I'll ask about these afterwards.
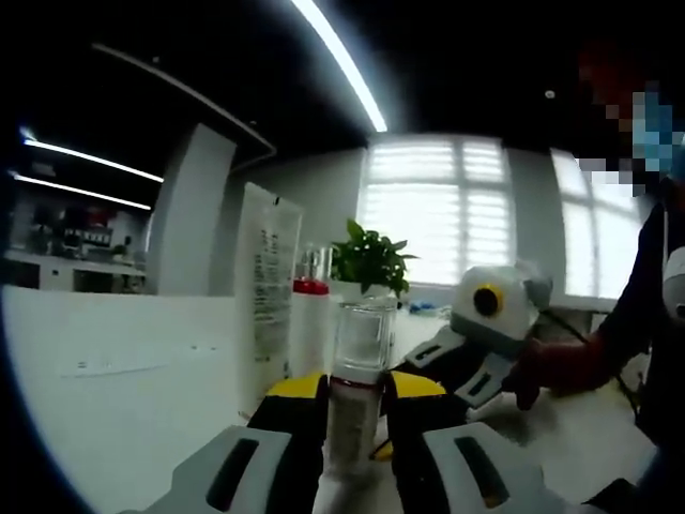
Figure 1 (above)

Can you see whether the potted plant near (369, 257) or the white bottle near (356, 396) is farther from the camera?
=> the potted plant
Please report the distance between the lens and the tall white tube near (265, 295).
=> 0.4 ft
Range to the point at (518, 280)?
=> 0.5 ft
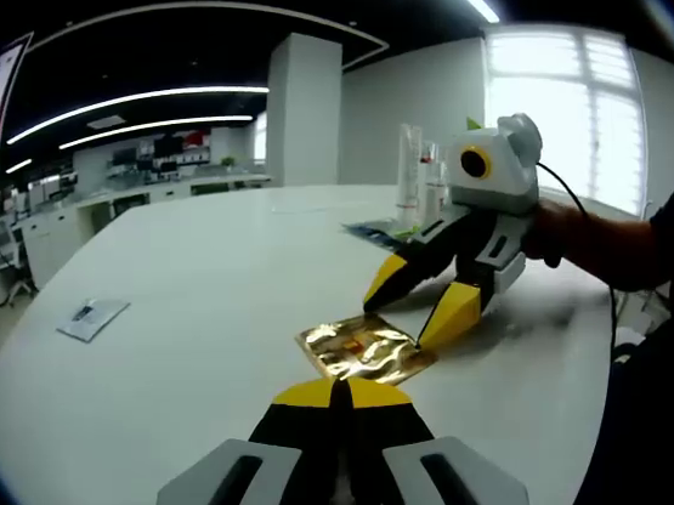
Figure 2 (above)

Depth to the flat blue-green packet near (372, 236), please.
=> 1.2 ft
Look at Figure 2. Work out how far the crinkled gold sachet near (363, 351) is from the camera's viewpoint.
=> 0.5 ft
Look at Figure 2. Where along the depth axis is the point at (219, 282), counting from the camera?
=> 0.7 ft
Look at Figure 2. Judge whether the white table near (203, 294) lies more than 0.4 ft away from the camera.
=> yes
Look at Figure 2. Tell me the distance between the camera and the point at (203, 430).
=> 0.3 ft
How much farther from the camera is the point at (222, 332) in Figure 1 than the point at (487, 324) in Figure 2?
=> 0.8 ft
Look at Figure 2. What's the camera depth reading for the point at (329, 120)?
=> 9.1 ft
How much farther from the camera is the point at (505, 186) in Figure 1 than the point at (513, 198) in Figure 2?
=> 5.9 ft
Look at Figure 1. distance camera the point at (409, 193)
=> 7.8 ft
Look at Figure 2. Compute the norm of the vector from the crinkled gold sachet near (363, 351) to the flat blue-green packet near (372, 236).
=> 0.8 ft
